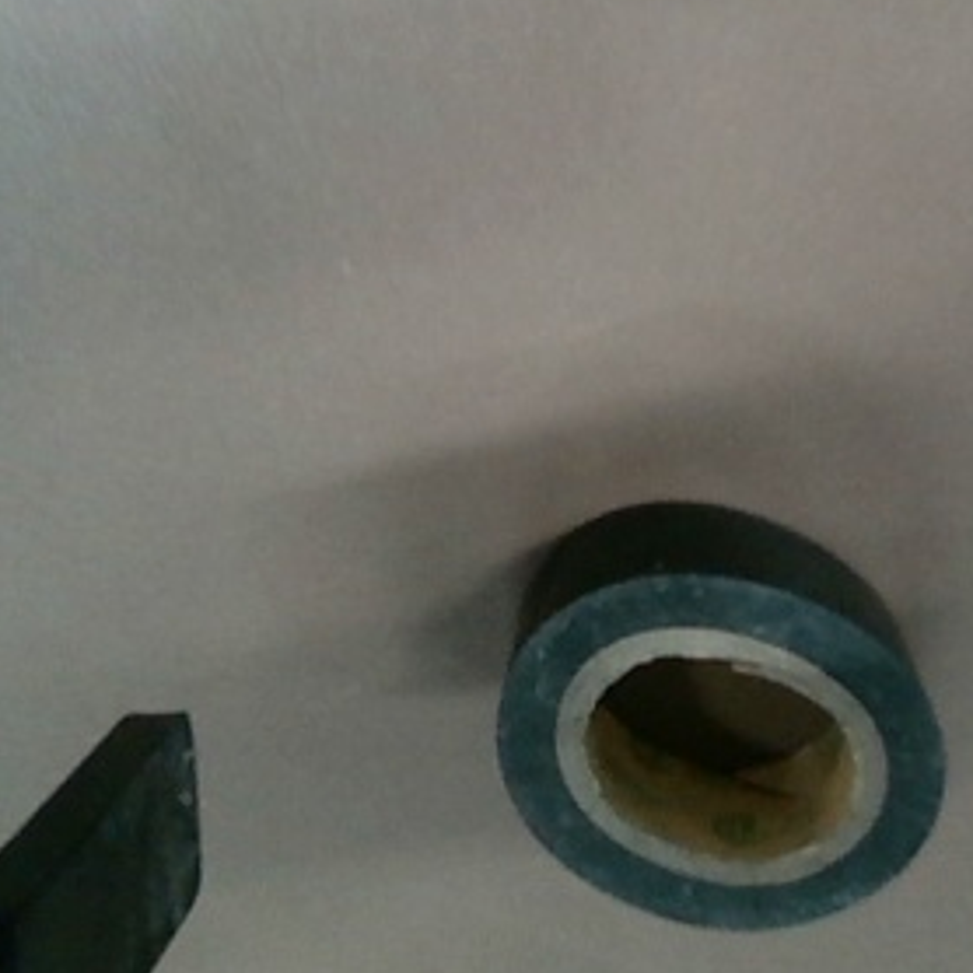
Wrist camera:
is the black tape roll at (719, 736) thinner than 23 millimetres across
Write 1 for yes and 0 for no. 0
Work out how far the black tape roll at (719, 736) is from the camera's viewpoint. 176 millimetres.
